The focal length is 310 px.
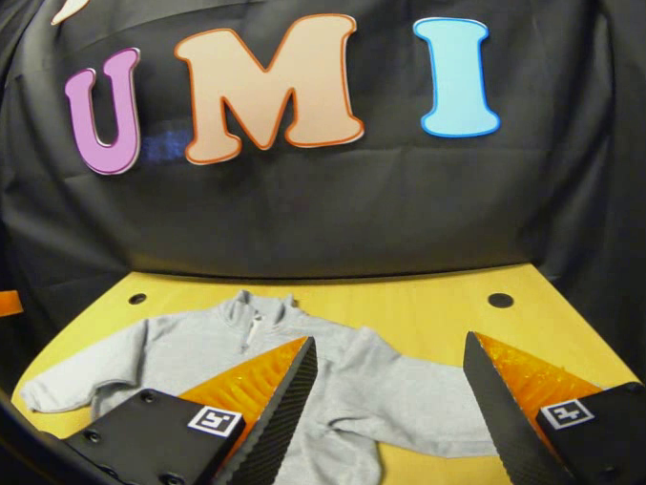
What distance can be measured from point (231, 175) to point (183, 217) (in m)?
0.170

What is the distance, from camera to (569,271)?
0.630 meters

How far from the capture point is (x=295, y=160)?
1.931 ft

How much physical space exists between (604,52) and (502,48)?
0.347m

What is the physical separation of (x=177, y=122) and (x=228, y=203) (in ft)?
0.762

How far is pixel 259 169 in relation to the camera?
0.600 meters

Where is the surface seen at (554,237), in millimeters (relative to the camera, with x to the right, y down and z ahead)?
(575, 0, 608)

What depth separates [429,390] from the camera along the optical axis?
0.367 metres

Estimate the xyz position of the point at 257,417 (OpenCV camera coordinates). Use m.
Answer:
(-0.026, 0.067, 0.086)

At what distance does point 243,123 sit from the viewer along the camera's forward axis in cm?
55.5

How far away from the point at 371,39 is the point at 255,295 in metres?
0.632

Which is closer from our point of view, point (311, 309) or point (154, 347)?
point (154, 347)

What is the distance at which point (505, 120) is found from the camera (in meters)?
0.510

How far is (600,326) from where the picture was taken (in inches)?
24.13

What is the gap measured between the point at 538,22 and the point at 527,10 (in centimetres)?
4.3

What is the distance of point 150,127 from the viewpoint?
55.8cm

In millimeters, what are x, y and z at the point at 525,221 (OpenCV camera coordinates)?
(462, -45, 593)

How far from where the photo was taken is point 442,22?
440 millimetres

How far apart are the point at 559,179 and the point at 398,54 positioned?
490 millimetres

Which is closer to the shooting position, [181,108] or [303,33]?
[303,33]

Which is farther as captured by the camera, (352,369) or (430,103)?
(430,103)
